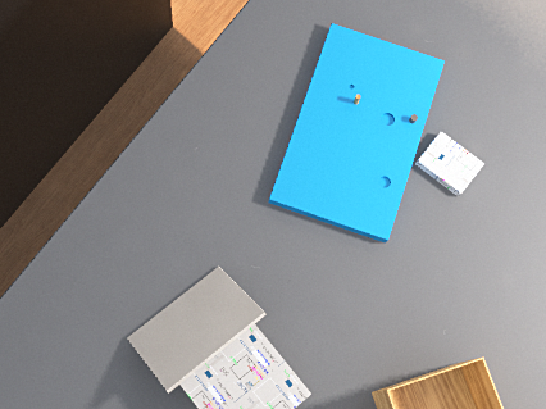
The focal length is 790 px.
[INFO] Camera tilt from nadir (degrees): 16°
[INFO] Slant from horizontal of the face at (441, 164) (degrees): 0°
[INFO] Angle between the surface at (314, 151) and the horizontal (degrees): 0°
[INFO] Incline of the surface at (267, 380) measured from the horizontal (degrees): 0°
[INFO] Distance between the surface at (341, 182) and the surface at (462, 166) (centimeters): 13cm
